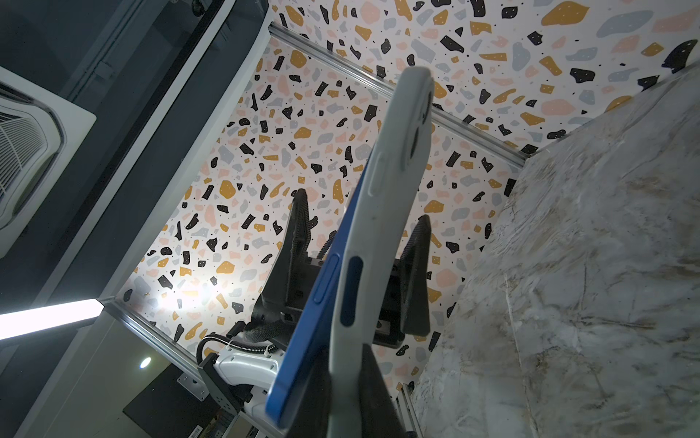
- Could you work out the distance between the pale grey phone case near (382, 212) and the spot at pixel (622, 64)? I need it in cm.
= 65.1
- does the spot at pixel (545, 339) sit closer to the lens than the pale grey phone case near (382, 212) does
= no
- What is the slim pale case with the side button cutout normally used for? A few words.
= Protecting a phone
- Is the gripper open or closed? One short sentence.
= The black gripper's jaws are open.
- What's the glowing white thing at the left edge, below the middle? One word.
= Light
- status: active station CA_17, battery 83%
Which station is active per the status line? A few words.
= Station CA_17
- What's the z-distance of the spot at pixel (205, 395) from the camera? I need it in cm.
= 83.6
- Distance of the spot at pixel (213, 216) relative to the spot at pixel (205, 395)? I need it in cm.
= 56.9
